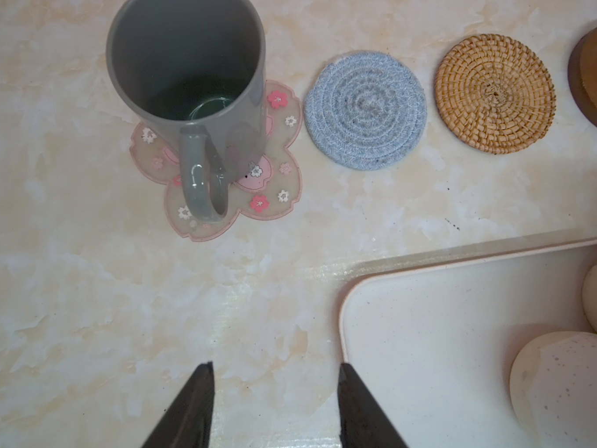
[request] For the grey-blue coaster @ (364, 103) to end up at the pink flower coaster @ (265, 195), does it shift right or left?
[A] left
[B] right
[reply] A
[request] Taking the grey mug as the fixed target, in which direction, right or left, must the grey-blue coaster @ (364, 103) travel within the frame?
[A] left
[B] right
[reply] A
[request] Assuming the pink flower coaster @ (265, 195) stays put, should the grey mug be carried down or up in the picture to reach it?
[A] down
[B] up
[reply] A
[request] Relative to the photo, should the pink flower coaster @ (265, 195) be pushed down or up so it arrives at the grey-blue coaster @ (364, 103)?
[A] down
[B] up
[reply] B
